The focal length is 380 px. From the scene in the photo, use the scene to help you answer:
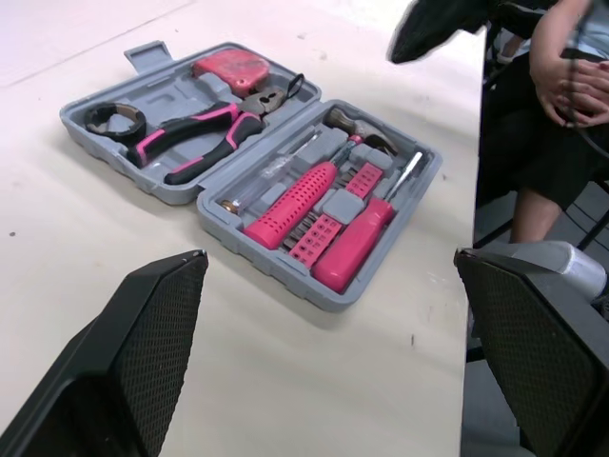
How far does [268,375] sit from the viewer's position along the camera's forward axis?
19.1cm

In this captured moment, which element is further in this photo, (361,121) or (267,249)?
(361,121)

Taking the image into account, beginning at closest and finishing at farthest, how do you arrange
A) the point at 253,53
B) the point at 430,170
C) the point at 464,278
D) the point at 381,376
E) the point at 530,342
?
the point at 530,342, the point at 464,278, the point at 381,376, the point at 430,170, the point at 253,53

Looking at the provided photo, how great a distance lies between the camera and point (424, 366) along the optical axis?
21.5 cm

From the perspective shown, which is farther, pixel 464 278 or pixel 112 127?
pixel 112 127

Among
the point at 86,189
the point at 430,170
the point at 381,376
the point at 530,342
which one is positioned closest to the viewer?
the point at 530,342

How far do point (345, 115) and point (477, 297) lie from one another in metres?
0.28

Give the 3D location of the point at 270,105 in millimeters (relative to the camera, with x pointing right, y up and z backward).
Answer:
(-30, 108, -329)

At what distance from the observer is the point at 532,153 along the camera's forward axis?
872mm

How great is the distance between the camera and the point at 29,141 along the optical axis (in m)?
0.26

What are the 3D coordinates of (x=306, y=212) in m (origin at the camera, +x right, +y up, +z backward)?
(0.002, 0.010, -0.258)

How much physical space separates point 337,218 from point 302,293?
64mm

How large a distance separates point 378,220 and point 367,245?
0.02 metres

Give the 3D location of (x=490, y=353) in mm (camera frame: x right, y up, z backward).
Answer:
(44, -30, -87)

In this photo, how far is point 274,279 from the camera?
0.747 feet

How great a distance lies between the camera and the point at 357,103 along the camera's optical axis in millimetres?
401

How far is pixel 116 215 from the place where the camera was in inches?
9.33

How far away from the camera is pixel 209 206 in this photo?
9.08 inches

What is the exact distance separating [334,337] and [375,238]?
0.248 feet

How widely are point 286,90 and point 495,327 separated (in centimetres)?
31.3

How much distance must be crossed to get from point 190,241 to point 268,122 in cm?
13.2

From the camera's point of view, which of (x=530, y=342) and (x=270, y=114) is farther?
(x=270, y=114)

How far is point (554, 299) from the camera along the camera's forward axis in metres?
0.07
